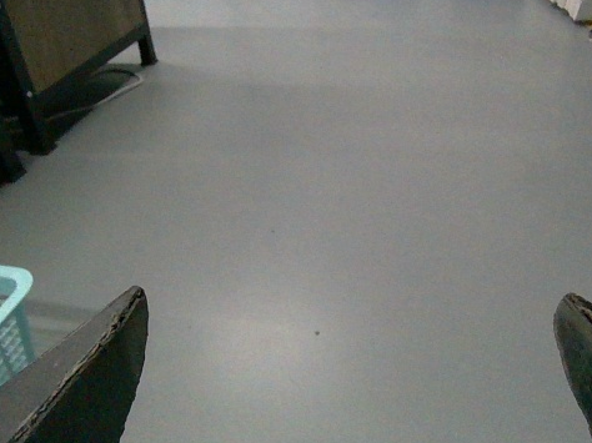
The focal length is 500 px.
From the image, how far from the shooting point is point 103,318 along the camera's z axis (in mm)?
87

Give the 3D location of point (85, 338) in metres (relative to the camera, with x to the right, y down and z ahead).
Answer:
(-0.034, 0.019, 0.082)

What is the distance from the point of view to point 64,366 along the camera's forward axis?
76mm

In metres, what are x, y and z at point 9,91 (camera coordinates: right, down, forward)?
(-0.673, -0.306, 1.165)

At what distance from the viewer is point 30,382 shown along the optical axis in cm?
7.3

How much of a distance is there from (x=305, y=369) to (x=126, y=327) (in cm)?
64.9

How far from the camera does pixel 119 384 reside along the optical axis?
8.8 centimetres

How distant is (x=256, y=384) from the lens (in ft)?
2.272

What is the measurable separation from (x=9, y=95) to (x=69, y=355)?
1.305 m

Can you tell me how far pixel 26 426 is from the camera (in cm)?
6.6

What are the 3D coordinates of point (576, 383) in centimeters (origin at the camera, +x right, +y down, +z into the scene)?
(5.2, 3.0, 9.2)

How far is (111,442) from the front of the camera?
0.290 ft

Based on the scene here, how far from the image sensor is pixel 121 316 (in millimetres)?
89

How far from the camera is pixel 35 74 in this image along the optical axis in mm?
1198
